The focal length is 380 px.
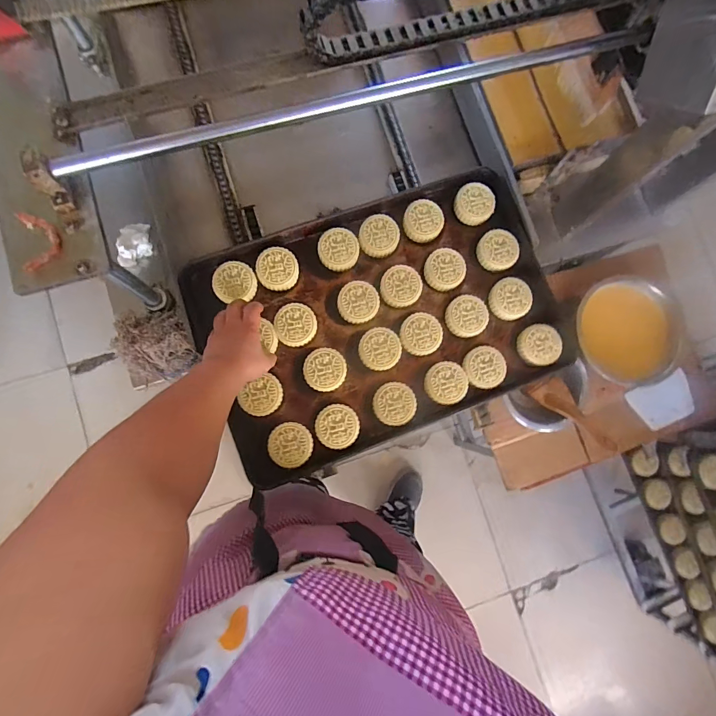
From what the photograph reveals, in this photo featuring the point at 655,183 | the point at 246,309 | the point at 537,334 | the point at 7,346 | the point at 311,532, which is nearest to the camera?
the point at 311,532

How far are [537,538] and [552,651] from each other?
0.39 metres

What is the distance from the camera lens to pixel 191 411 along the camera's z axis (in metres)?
0.37

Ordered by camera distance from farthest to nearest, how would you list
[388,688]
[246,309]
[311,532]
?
[246,309] > [311,532] > [388,688]

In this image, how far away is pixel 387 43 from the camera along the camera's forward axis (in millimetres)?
511

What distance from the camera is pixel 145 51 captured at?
2.480 ft

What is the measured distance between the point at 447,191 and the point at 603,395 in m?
0.56

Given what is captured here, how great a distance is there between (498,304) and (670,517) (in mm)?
832

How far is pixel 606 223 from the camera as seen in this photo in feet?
2.44

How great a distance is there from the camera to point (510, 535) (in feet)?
4.27

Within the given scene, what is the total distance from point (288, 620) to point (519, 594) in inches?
56.09

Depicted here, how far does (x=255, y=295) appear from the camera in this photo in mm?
650

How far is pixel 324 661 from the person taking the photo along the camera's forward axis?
0.618 ft

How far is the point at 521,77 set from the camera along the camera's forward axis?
27.07 inches

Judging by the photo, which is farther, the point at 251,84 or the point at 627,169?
the point at 627,169

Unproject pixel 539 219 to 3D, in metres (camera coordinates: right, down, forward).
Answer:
(0.371, -0.283, 0.772)

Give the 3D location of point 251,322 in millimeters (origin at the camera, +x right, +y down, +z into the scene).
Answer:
(-154, -51, 546)

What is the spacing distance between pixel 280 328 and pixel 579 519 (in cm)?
125.9

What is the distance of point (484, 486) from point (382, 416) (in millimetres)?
880

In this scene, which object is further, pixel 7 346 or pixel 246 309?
pixel 7 346

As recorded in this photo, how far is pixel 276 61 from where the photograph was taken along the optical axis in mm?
500

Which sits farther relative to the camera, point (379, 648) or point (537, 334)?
point (537, 334)

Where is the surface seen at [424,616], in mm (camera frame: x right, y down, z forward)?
(57, 221, 318)
